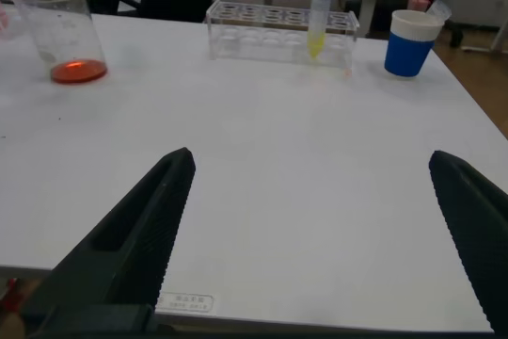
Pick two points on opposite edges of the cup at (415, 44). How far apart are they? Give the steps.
Real size ≈ 6.3 cm
Edge pixels: (389, 40), (431, 47)
Size in the image = √((431 − 389)² + (47 − 40)²) = 43 px
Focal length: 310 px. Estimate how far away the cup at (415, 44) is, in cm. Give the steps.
Distance = focal length × real size / size in the image = 310 × 6.3 / 43 = 45.4 cm
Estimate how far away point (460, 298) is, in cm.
23.0
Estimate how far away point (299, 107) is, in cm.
42.0
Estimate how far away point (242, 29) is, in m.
0.542
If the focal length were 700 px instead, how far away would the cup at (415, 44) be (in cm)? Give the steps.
Distance = focal length × real size / size in the image = 700 × 6.3 / 43 = 102.6 cm
